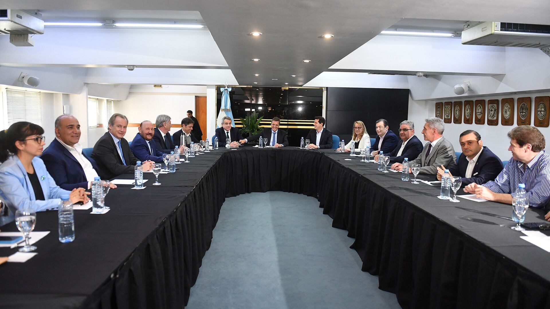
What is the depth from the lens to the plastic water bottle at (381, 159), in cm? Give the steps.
Edge pixels: (381, 150), (380, 171)
Actual span across the view ~ 23.1 cm
Apparent span = sqrt((381 - 380)**2 + (171 - 150)**2) = 21 px
Focal length ~ 350 px
Distance from the camera = focal length * actual span / apparent span = 350 * 23.1 / 21 = 385.0 cm
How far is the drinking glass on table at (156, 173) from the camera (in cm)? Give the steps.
Edge pixels: (156, 163), (156, 185)
Actual span across the view ~ 18.1 cm
Apparent span = 185 - 163 = 22 px
Distance from the camera = focal length * actual span / apparent span = 350 * 18.1 / 22 = 288.0 cm
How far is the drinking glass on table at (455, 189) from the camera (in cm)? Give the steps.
Edge pixels: (456, 176), (455, 202)
Actual span across the view ~ 17.6 cm
Apparent span = sqrt((456 - 455)**2 + (202 - 176)**2) = 26 px
Distance from the camera = focal length * actual span / apparent span = 350 * 17.6 / 26 = 236.9 cm
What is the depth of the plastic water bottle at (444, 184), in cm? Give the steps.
Edge pixels: (446, 169), (444, 199)
Actual span across the view ~ 21.9 cm
Apparent span = sqrt((446 - 444)**2 + (199 - 169)**2) = 30 px
Distance from the camera = focal length * actual span / apparent span = 350 * 21.9 / 30 = 255.5 cm
